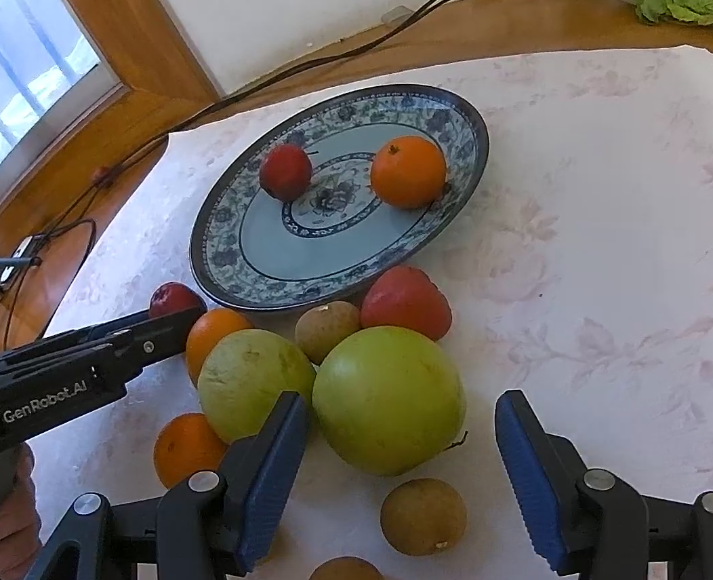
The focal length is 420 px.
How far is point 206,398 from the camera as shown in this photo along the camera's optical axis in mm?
137

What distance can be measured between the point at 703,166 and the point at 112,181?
0.604m

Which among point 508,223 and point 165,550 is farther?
point 508,223

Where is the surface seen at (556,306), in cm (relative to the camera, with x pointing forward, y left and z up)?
(14.3, -7.4, -0.6)

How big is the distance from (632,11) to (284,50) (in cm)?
39.3

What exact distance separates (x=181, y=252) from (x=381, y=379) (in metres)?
0.208

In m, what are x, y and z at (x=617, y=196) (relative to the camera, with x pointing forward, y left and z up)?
(0.157, -0.116, 0.043)

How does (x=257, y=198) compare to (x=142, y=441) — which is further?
(x=257, y=198)

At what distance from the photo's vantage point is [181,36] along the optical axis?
0.405 m

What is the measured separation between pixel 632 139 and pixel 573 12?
0.768 feet

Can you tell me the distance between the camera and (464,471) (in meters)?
0.124

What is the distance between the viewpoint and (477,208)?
188 mm

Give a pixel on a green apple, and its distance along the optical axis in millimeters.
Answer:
[388,398], 109 millimeters

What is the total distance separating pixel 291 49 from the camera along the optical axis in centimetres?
44.6

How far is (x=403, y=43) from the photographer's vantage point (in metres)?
0.366

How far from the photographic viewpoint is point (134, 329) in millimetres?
163

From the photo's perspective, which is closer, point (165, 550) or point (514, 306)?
point (165, 550)

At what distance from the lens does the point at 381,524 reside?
0.109 m
